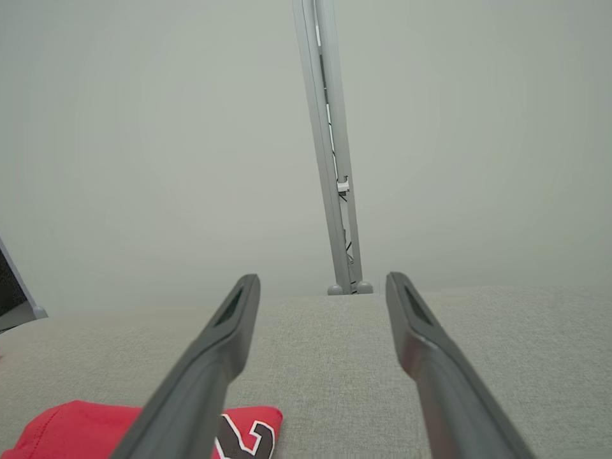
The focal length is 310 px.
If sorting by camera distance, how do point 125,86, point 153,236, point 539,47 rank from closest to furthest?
point 539,47 < point 125,86 < point 153,236

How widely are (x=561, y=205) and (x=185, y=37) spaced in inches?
33.83

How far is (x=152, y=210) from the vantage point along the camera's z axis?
817 millimetres

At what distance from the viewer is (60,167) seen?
32.61 inches

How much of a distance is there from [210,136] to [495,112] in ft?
1.969

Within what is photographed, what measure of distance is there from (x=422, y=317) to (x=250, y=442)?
199 millimetres

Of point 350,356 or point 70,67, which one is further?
point 70,67

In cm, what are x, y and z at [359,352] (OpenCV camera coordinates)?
(5.7, 13.3, 32.8)

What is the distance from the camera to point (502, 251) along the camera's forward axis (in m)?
0.684

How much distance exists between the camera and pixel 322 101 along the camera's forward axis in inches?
26.72

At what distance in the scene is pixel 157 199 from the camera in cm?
80.5

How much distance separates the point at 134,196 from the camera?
0.816 m

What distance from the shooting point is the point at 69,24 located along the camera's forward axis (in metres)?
0.718

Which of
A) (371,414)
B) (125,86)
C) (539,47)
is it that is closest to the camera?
(371,414)

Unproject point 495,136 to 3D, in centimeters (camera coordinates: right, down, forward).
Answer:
(38.0, -18.6, 62.5)

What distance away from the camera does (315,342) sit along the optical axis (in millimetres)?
361

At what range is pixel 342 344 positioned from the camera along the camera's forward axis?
34.7 cm

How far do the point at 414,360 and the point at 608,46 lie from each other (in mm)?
780

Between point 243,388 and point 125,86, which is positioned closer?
point 243,388

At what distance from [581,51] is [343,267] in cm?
62.0

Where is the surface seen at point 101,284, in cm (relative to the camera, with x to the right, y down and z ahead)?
(-59.4, 16.1, 92.0)

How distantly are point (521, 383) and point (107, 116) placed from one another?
3.016 ft
